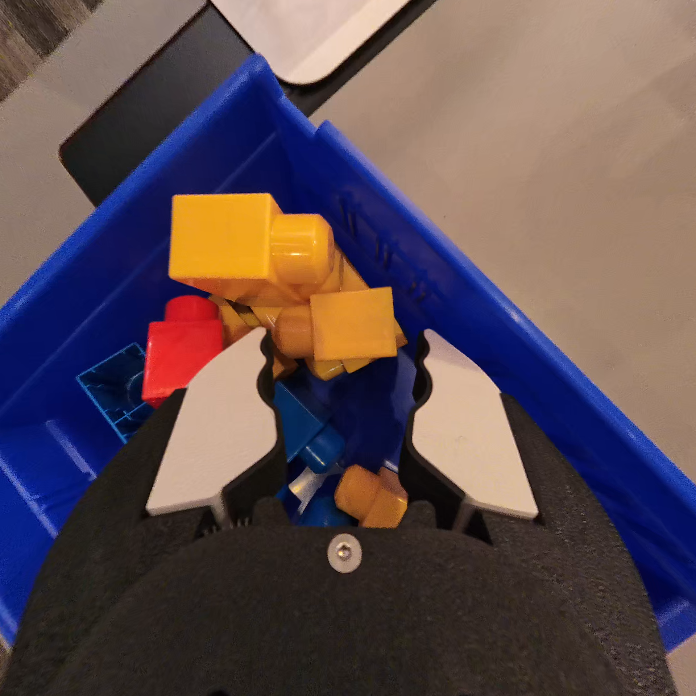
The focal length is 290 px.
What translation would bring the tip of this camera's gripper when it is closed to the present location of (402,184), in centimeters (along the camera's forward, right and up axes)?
(5.2, 3.8, 10.2)

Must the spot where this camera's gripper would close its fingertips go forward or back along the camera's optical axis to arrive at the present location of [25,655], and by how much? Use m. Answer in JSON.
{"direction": "back", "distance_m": 0.103}

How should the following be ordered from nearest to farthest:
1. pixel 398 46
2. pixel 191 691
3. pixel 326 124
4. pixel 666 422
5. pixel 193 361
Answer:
pixel 191 691
pixel 326 124
pixel 193 361
pixel 666 422
pixel 398 46

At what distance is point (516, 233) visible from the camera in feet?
0.618

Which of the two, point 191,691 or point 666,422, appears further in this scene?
point 666,422

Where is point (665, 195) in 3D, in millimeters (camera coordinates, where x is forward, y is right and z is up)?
(179, 194, 94)

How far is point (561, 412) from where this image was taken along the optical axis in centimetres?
10.7

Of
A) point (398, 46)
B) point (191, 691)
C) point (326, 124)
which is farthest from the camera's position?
point (398, 46)

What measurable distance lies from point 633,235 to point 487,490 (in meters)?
0.213

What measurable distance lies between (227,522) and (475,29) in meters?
0.300

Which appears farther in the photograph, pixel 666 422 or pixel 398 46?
pixel 398 46

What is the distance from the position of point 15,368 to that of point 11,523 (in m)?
0.067

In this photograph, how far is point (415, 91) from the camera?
0.196 meters

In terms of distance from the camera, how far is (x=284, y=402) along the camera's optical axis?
0.550 feet

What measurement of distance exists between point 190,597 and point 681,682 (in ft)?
1.006

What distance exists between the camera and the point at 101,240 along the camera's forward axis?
11.2 cm

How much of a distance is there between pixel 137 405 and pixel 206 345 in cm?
8.1

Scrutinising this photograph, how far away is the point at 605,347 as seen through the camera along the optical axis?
0.597 feet

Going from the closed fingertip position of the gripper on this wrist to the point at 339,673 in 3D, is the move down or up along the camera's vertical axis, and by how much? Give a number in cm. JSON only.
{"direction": "down", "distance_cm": 5.0}

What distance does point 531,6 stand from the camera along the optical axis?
189 millimetres

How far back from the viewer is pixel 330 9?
199 mm

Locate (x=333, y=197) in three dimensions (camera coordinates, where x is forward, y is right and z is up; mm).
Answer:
(130, -6, 67)

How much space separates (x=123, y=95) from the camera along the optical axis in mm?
219

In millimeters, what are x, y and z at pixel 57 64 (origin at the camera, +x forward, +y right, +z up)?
(225, -224, 219)

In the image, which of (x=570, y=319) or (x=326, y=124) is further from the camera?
(x=570, y=319)

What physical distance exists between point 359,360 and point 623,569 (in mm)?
123

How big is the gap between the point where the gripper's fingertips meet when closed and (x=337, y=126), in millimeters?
156
